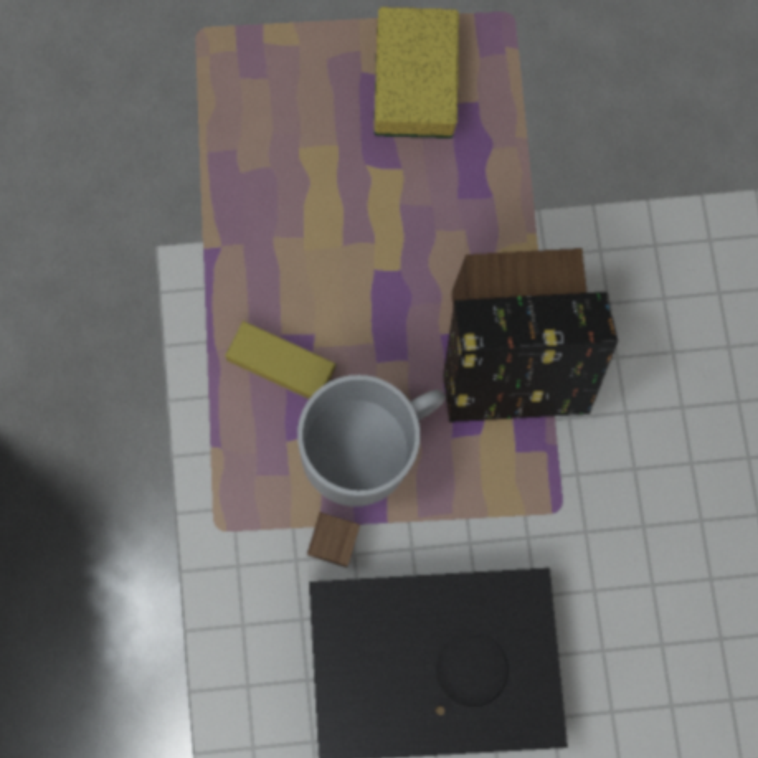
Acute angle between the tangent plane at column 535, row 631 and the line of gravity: 90 deg
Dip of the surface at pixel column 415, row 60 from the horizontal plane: 0 deg
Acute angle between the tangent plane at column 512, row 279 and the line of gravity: 90 deg
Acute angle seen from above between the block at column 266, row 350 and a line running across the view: 25 deg
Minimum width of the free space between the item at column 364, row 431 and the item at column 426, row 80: 228 millimetres
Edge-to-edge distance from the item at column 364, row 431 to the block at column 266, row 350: 5 millimetres
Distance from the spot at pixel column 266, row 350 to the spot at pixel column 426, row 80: 265 millimetres
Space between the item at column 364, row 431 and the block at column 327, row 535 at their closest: 13 millimetres
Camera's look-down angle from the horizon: 77 deg
